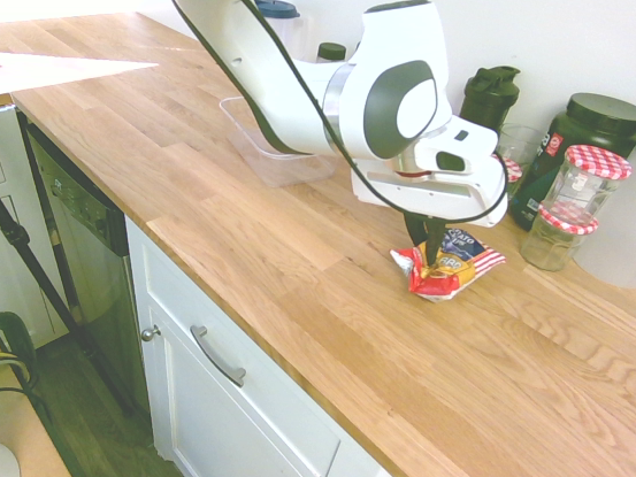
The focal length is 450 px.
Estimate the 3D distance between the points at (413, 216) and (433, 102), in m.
0.20
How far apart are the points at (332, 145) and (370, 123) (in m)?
0.05
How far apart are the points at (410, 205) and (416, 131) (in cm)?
17.1
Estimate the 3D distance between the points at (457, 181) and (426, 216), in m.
0.08
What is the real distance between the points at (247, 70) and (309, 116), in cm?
7.3
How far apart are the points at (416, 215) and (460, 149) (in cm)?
13.3
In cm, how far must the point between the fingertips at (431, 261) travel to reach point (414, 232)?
5.8
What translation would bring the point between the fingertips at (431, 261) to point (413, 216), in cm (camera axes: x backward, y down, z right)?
4.2, -6.2, -3.9
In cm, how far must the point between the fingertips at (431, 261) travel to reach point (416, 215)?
8.7
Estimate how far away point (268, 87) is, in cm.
45.7
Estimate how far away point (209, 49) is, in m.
0.41
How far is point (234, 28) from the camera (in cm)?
39.1
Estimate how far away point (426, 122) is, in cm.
43.3
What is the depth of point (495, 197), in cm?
49.0
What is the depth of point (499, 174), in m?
0.49
